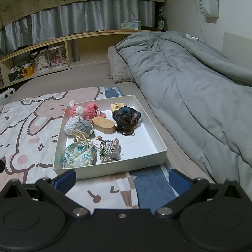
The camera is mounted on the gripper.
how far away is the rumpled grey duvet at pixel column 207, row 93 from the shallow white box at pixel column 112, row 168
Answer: Approx. 34.9 centimeters.
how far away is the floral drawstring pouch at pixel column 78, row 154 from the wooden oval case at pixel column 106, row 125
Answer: Approx. 13.7 centimeters.
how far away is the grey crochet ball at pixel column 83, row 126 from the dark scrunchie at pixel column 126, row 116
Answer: Approx. 12.8 centimeters.
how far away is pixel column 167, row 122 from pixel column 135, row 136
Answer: Approx. 13.4 centimeters.
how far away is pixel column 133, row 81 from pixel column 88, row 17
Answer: Approx. 93.5 centimeters.
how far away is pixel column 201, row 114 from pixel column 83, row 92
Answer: Approx. 54.3 centimeters.
